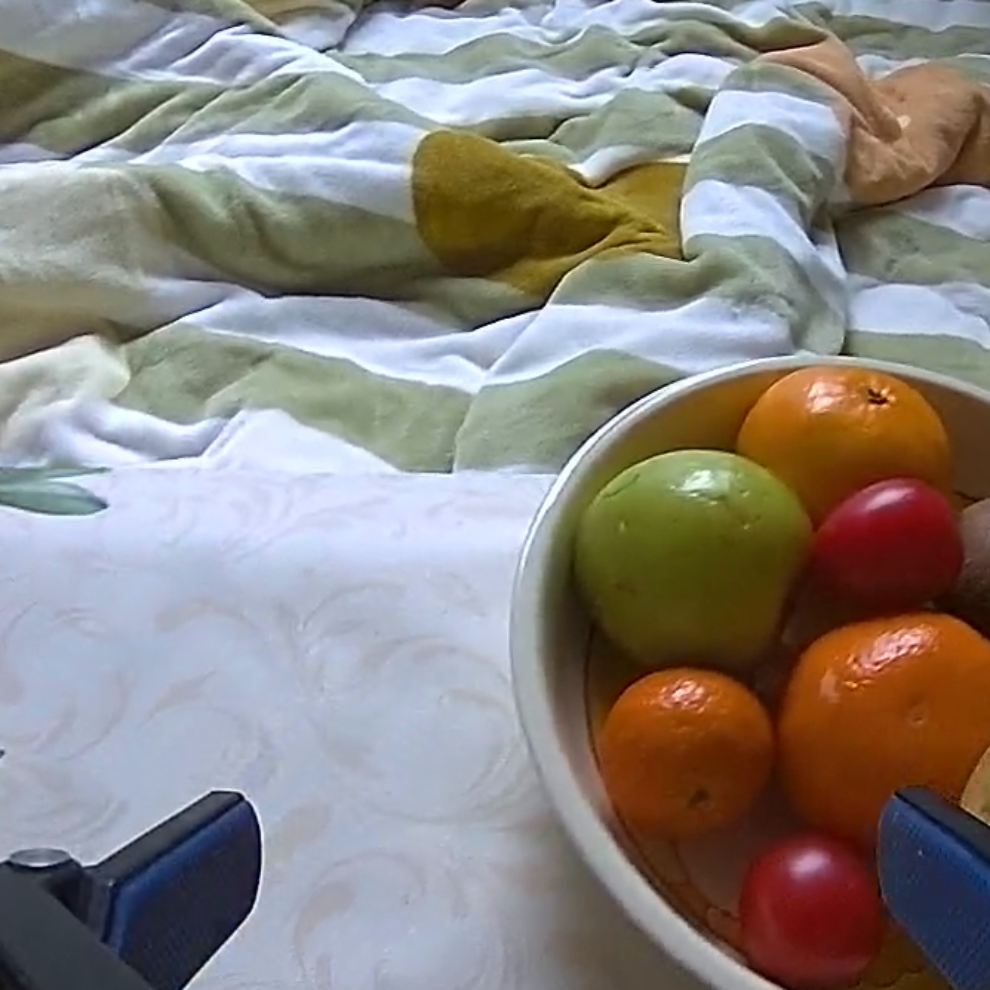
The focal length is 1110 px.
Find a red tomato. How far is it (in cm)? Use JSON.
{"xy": [886, 540], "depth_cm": 23.5}
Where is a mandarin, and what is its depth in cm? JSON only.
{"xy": [683, 750], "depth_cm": 21.8}
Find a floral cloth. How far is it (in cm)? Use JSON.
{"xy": [153, 645], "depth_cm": 25.9}
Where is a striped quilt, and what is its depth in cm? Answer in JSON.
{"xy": [301, 172], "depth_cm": 61.6}
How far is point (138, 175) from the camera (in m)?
0.589
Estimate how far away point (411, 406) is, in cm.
56.1
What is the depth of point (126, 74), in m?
0.688
